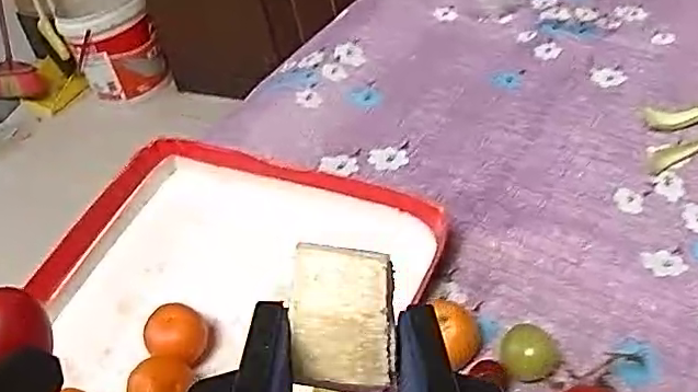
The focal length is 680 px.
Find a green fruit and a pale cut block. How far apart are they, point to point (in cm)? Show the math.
Green fruit: at (530, 353), depth ≈ 29.4 cm
Pale cut block: at (342, 288), depth ≈ 11.7 cm
Offset across the image ≈ 11.2 cm
Depth offset = 29.4 - 11.7 = 17.7 cm
Total distance = √(offset across the image² + depth offset²) = √(11.2² + 17.7²) = 20.9 cm
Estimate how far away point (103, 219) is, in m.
0.40
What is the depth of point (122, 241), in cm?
41.3
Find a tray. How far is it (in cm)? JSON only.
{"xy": [196, 225], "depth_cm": 41.4}
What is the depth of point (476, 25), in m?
0.56
